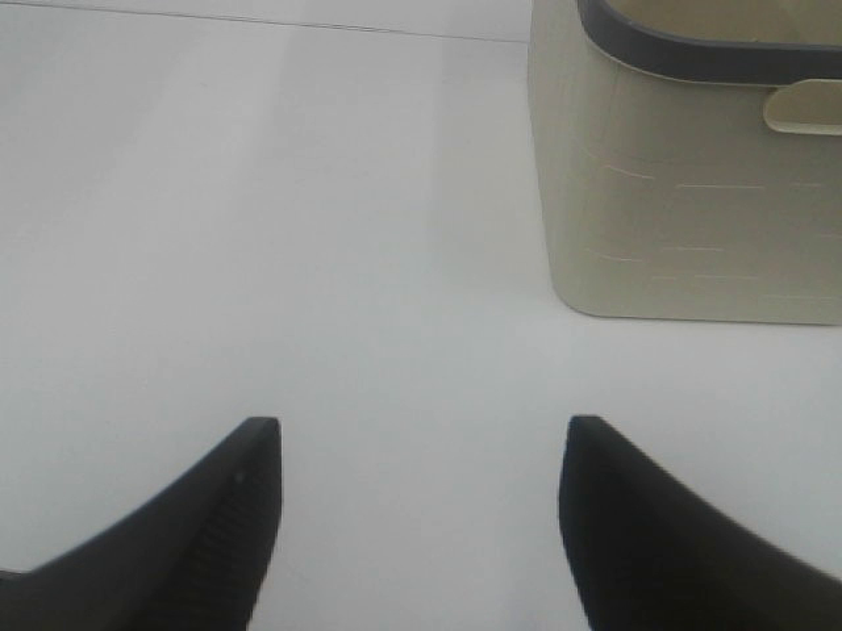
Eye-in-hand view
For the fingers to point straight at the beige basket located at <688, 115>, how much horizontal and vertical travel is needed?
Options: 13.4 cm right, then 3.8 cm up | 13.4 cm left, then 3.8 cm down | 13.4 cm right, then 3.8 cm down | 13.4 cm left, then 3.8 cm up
13.4 cm right, then 3.8 cm up

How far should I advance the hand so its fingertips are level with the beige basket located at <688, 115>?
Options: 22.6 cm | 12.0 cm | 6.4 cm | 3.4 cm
22.6 cm

